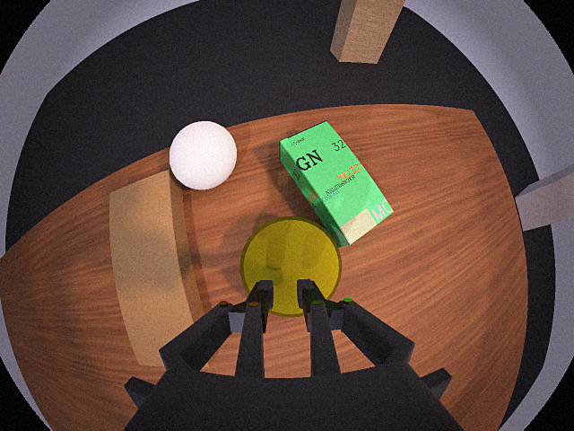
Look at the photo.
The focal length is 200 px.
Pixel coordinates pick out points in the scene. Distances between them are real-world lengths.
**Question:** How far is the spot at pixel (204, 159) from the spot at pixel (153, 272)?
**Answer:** 11.3 cm

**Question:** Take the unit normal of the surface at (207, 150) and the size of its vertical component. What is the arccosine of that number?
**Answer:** 36°

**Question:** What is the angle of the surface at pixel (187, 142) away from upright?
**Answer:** 81°

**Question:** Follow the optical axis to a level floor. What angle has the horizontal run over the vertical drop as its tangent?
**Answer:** 13°

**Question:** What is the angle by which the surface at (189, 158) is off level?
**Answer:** 34°

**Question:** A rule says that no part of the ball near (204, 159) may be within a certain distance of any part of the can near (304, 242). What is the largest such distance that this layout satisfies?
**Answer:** 5.6 cm

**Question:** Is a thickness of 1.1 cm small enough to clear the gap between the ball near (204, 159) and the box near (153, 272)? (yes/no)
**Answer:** no

